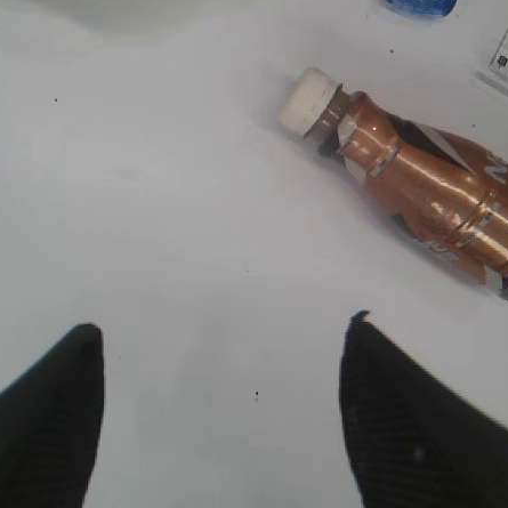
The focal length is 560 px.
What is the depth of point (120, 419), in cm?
29.8
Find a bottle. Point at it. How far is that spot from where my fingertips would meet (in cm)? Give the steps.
Where the fingertips would meet: at (223, 363), depth ≈ 12.0 cm
Bottle: at (459, 200), depth ≈ 26.3 cm
Forward = object depth − fingertip depth = 26.3 − 12.0 = 14.3 cm
Right of the fingertips ≈ 11.3 cm
Down from the fingertips ≈ -3.9 cm
Total distance = √(forward² + right² + down²) = √(14.3² + 11.3² + (-3.9)²) = 18.6 cm
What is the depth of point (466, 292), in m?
0.321
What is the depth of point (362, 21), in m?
0.315
